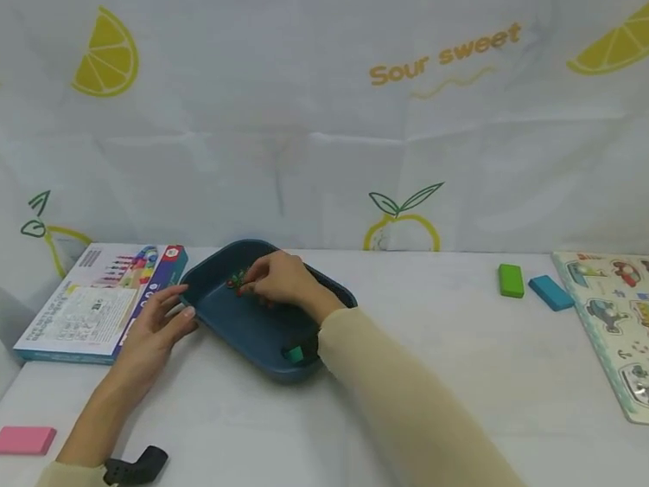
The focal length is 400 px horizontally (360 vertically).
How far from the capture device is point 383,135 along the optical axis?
0.52 m

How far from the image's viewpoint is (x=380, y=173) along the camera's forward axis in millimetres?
573

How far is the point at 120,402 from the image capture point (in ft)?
1.47

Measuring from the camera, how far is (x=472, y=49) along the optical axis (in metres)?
0.45

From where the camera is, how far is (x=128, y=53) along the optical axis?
0.46 m

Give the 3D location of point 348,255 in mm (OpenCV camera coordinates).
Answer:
(41, 23, 719)

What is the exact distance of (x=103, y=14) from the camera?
1.384ft

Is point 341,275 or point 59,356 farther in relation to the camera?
point 341,275

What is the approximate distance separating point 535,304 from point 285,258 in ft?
1.23

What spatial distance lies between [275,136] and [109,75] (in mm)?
219

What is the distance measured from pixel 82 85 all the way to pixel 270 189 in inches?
11.36

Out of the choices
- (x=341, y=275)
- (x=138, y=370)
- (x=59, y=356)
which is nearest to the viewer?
(x=138, y=370)

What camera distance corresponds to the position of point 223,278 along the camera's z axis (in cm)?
64.7

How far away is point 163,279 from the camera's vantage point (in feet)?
2.03

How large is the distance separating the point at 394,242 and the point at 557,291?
9.92 inches

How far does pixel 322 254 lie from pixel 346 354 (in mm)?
326

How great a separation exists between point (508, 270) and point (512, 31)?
0.38 meters

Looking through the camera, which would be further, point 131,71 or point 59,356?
point 59,356

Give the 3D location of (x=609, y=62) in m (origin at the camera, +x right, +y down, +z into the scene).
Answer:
(0.338, -0.239, 0.487)

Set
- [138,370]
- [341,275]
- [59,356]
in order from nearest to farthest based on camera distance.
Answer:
[138,370]
[59,356]
[341,275]

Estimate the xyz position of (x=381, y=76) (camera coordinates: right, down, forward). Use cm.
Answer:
(6.6, -21.4, 46.2)

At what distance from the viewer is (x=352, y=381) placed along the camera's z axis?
40.6 centimetres
